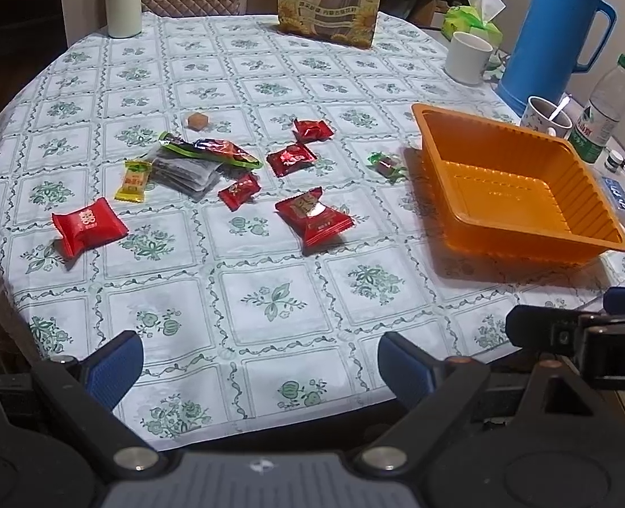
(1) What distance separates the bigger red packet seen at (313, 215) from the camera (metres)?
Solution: Roughly 0.400 metres from the viewpoint.
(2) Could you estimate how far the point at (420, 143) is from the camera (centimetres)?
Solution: 57.0 centimetres or so.
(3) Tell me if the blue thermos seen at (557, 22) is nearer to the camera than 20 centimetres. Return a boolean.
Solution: False
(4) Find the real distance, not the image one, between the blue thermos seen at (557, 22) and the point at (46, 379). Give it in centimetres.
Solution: ~81.9 centimetres
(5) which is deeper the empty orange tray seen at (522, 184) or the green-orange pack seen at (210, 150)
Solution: The empty orange tray sits farther back.
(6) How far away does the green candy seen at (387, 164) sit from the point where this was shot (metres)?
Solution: Maybe 0.502 metres.
